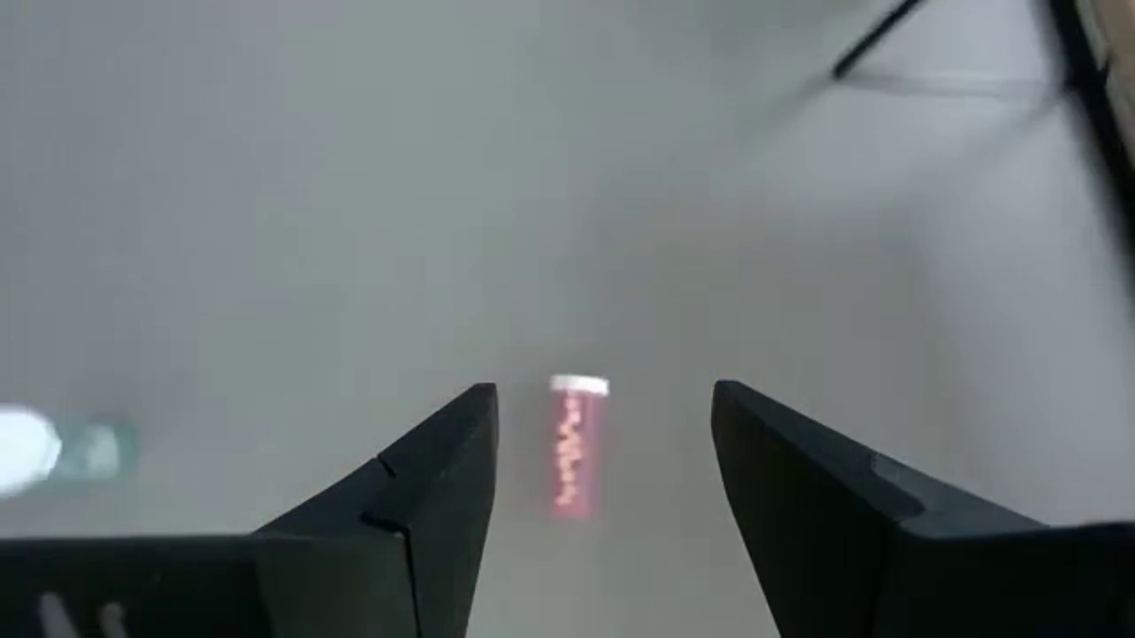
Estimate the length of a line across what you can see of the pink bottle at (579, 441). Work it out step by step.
Actual size ≈ 6.6 cm
Edge pixels: (579, 376), (579, 518)
Apparent size = 518 - 376 = 142 px
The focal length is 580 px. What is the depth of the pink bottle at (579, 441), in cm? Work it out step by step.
Distance from the camera = focal length · actual size / apparent size = 580 · 6.6 / 142 = 27.0 cm
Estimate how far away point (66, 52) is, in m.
0.277
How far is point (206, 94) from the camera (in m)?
0.285
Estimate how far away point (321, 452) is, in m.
0.254
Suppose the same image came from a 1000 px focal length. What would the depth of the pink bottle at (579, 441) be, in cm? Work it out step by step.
Distance from the camera = focal length · actual size / apparent size = 1000 · 6.6 / 142 = 46.5 cm
